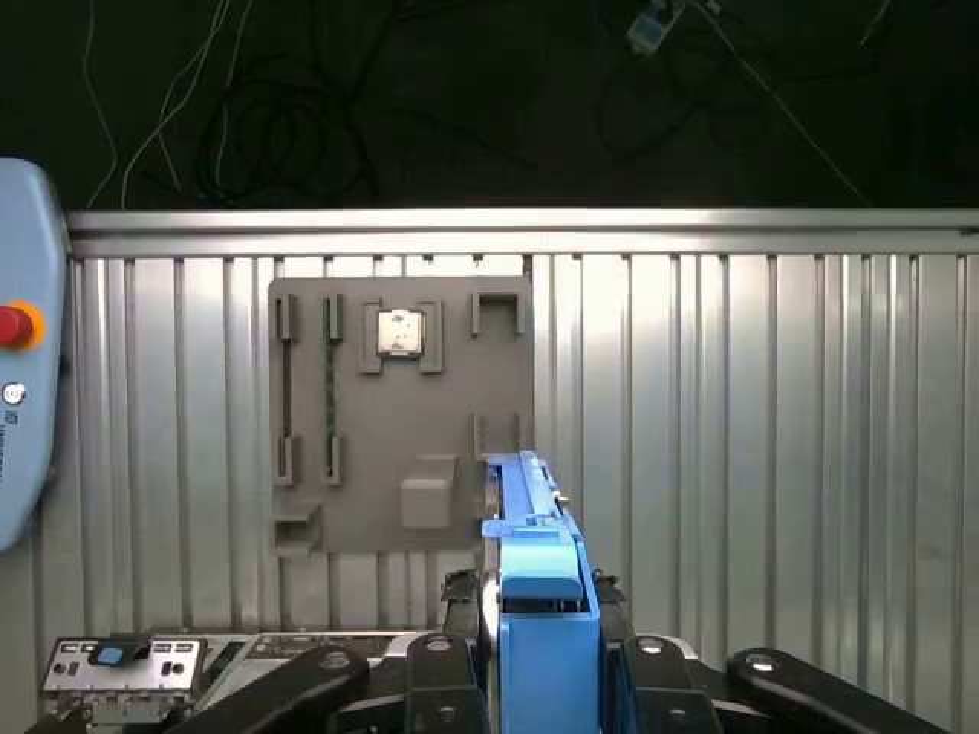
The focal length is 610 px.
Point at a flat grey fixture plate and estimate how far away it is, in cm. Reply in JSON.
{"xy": [459, 396], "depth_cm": 47.3}
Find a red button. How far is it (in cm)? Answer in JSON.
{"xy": [14, 324], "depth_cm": 42.2}
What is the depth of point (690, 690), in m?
0.092
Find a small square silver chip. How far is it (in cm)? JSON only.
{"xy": [400, 334], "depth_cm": 45.8}
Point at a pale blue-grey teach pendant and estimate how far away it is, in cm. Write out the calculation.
Pixel: (23, 369)
Opposite edges: (34, 164), (34, 506)
Span in pixels = 506 - 164 = 342 px
Real span ≈ 25.3 cm
Distance from the camera = focal length * real span / span in pixels = 610 * 25.3 / 342 = 45.1 cm
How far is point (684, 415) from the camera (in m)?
0.484
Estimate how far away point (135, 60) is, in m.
1.287
